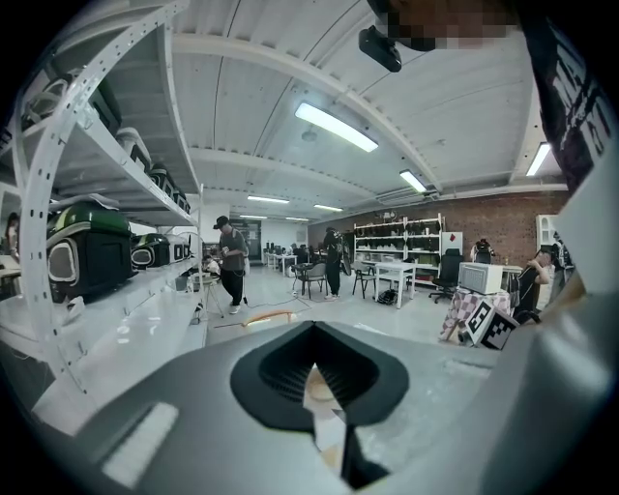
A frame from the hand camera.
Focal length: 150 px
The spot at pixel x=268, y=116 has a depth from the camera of 1.51 m.
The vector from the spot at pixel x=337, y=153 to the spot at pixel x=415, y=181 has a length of 1.70 m.
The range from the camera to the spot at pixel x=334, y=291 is 3.03 m.
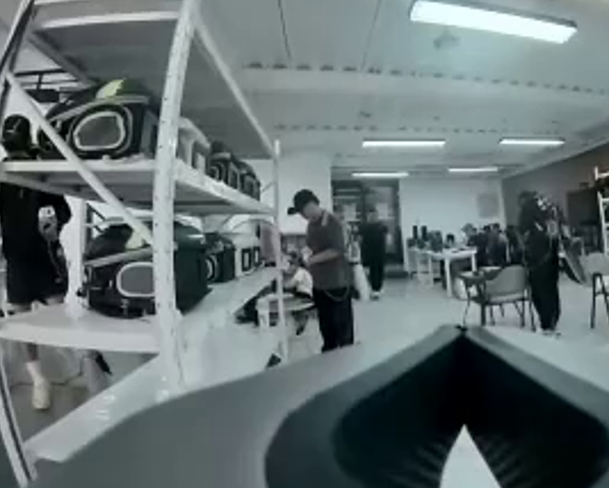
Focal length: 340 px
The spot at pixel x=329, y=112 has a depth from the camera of 4.50 m.
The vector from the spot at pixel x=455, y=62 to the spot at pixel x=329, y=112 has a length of 2.01 m.
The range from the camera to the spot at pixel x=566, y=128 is 3.77 m.
